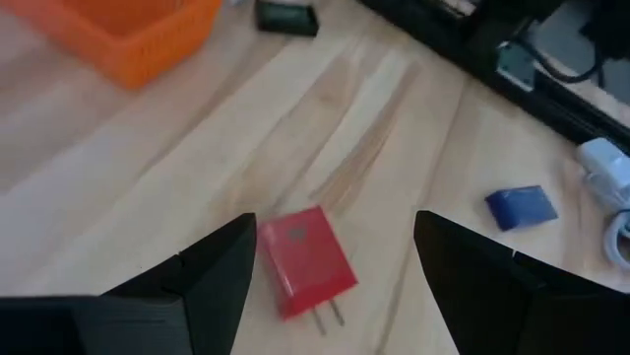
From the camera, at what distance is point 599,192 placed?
0.347 meters

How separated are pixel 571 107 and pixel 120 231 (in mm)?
503

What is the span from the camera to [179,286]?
6.2cm

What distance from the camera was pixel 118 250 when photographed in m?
0.183

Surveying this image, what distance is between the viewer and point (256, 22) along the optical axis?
0.319 metres

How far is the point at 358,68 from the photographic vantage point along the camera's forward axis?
33.8cm

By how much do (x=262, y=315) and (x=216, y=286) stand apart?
0.132m

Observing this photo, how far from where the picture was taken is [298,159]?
0.255 m

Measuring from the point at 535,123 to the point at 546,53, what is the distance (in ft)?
0.428

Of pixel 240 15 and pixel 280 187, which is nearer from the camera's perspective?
pixel 280 187

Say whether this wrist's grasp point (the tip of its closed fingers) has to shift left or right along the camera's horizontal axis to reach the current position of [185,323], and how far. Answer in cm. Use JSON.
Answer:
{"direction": "left", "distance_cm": 3.5}

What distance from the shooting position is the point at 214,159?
0.757 ft

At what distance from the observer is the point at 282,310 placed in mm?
189

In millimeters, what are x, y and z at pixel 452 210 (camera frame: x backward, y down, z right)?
(-280, 29, 120)

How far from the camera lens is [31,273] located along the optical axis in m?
0.164

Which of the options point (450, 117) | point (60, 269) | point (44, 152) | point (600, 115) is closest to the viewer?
point (60, 269)

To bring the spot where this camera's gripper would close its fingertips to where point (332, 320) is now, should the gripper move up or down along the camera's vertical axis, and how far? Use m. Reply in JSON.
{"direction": "down", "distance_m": 0.072}

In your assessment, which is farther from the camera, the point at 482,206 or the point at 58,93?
the point at 482,206

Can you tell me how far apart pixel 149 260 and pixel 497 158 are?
33.3cm

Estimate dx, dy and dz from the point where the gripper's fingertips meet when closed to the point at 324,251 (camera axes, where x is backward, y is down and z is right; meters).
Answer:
(-0.091, 0.028, -0.005)

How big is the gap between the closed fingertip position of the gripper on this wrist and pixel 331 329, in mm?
119

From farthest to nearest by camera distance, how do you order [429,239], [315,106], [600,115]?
[600,115]
[315,106]
[429,239]

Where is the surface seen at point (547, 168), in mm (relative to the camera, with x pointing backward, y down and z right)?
(-357, -10, 261)

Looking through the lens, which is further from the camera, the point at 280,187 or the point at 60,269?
the point at 280,187

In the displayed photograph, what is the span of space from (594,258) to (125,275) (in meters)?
0.397

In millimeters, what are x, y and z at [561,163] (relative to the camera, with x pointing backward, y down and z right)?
(-370, -16, 287)

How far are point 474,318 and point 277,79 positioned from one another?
0.258 metres
